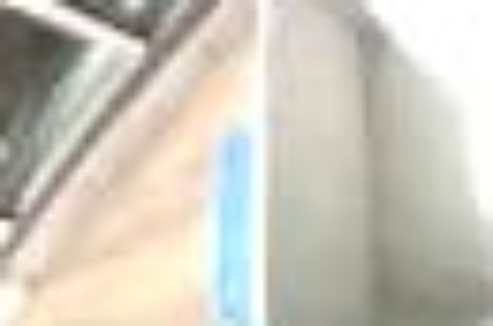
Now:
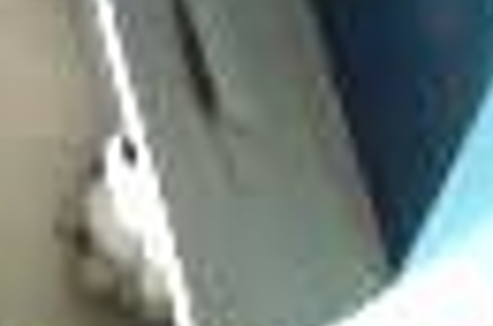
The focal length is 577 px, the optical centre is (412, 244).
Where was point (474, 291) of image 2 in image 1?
out of view
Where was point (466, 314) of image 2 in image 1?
out of view
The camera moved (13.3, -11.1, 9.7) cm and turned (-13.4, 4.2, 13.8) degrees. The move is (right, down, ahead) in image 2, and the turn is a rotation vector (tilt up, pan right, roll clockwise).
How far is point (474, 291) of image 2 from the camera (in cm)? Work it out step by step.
In image 1: out of view, so can't triangulate
Estimated depth ≈ 33.4 cm
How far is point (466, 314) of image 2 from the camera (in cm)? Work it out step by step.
In image 1: out of view, so can't triangulate
Estimated depth ≈ 33.9 cm
